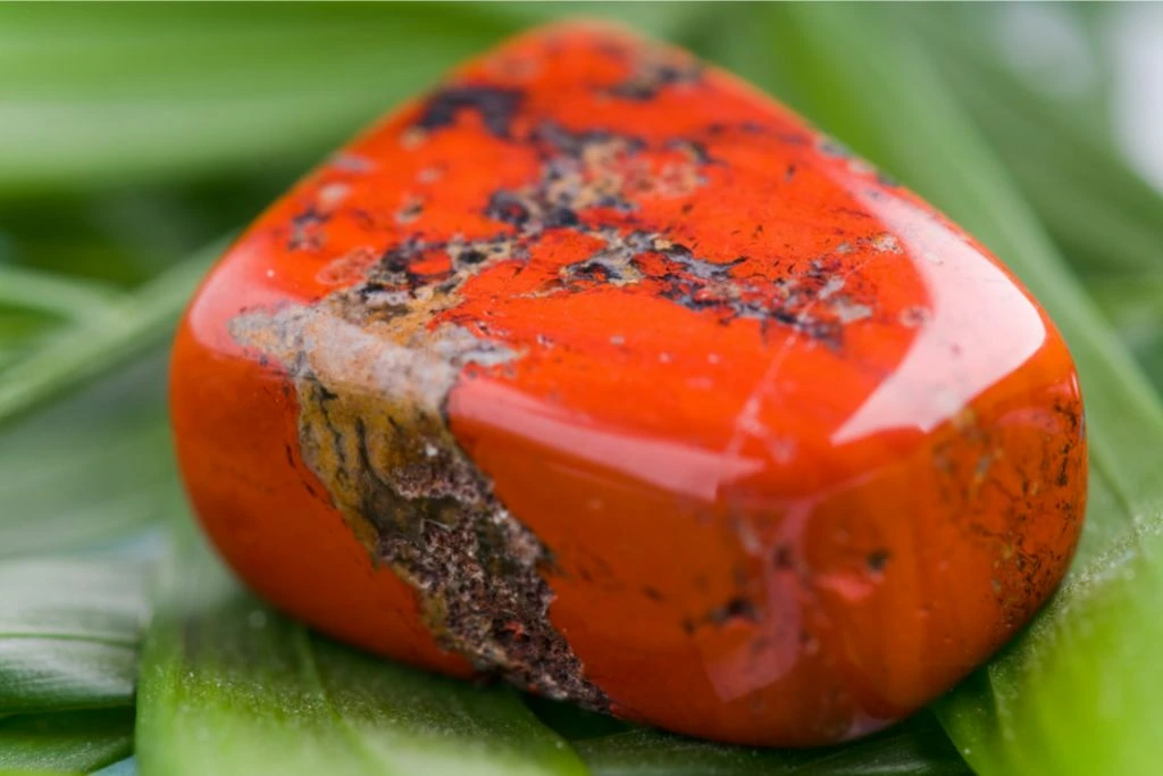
At what distance from the camera does the red jasper stone at pixel (633, 401) appear in mm?
57 millimeters
does pixel (969, 611) exceed 32 millimeters in distance from the camera
Yes or no?
Yes
Is pixel (776, 652) nearer than 80 millimeters to the camera or not? Yes or no?
Yes
What is the Euclidean distance between pixel (776, 652) and the red jasper stone at pixel (633, 401) in mm?
8 millimeters
need distance pixel (703, 245) to pixel (928, 645)
[mm]
14 millimeters
